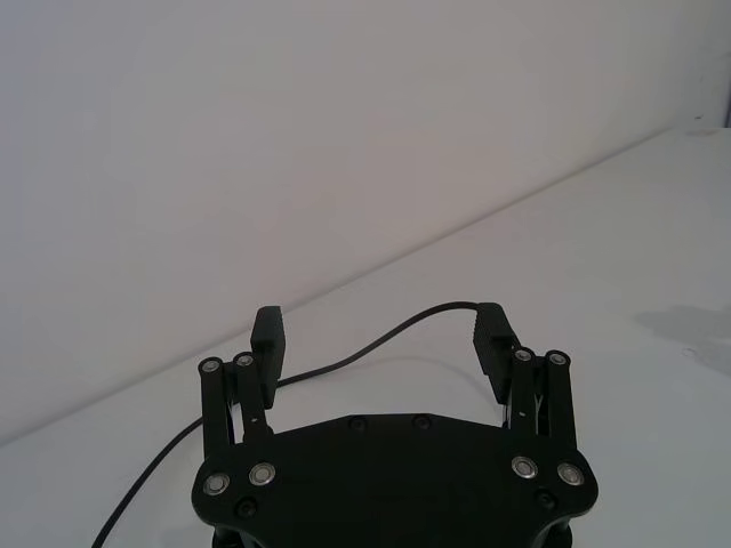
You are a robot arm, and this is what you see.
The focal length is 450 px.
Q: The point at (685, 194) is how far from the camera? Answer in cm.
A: That's 50.8 cm.
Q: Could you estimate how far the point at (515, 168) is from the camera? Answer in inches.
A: That's 22.5 in.
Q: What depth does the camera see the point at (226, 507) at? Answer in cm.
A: Approximately 9.8 cm.
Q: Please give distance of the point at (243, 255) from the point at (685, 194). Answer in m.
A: Roughly 0.494 m in a straight line.
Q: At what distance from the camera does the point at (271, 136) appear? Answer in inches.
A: The camera is 16.1 in from the point at (271, 136).
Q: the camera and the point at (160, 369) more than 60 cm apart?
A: No.
